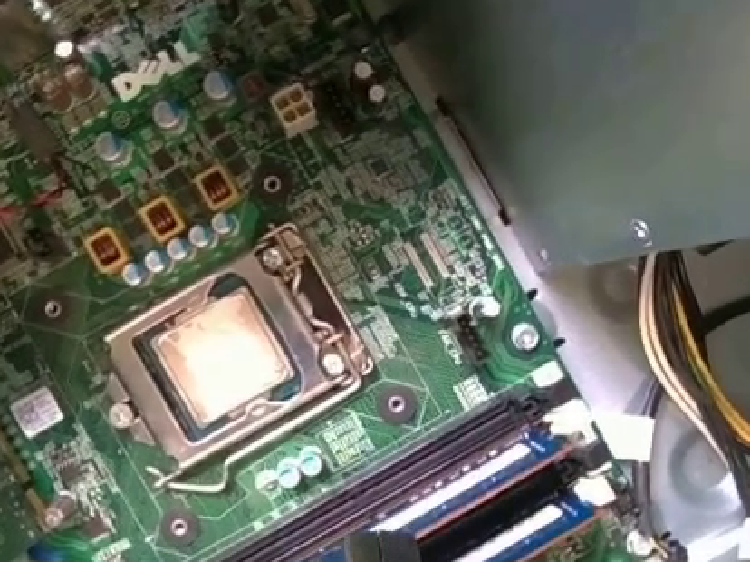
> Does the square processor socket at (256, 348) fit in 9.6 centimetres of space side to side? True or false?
true
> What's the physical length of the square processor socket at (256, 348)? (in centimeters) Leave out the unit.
6.8
